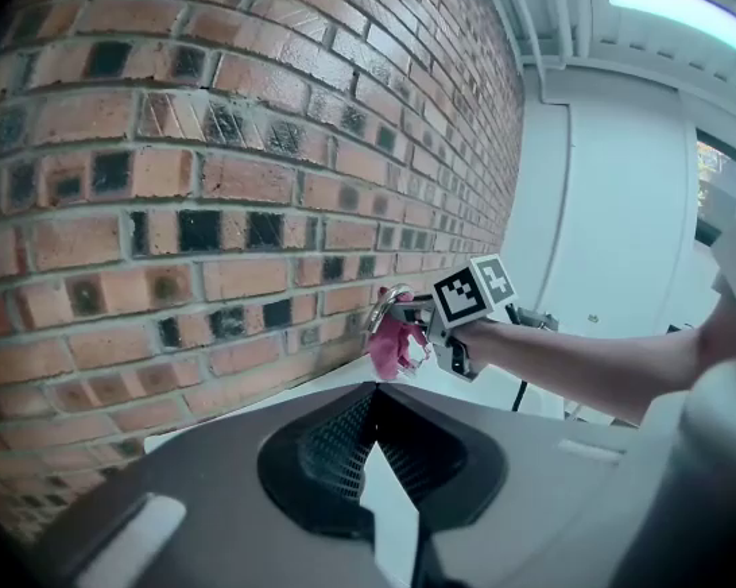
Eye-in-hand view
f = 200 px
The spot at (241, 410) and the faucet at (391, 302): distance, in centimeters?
31.7
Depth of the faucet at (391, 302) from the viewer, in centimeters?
33.6
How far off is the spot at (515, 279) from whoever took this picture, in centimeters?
125.5
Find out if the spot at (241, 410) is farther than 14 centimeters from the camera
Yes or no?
Yes
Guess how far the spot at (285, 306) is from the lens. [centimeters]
29.4
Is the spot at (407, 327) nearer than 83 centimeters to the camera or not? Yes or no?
Yes
